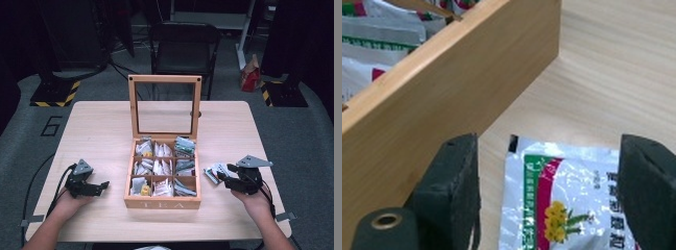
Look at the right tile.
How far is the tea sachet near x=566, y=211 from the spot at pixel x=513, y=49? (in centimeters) 9.7 cm
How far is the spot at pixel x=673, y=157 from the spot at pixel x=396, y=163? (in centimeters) 12.3 cm
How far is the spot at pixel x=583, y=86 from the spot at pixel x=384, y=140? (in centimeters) 14.2 cm
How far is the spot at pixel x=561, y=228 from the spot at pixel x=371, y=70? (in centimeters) 11.6 cm
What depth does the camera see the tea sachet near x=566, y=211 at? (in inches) 6.6 in
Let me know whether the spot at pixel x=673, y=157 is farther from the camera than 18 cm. nope
